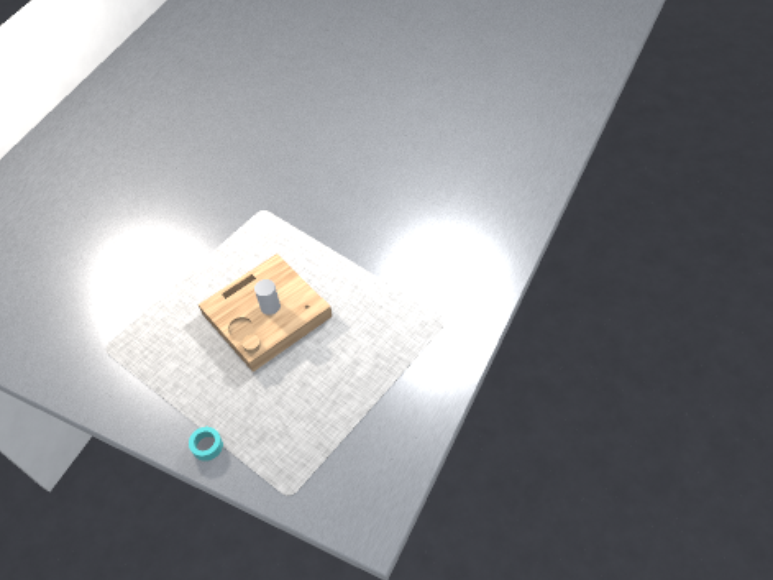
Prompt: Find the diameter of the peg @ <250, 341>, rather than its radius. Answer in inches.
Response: 1.1 inches.

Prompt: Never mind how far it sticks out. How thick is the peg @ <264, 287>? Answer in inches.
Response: 1.3 inches.

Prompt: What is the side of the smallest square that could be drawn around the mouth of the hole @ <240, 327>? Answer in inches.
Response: 1.6 inches.

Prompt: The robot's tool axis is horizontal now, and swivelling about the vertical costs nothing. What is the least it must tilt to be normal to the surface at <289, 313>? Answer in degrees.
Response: 89°.

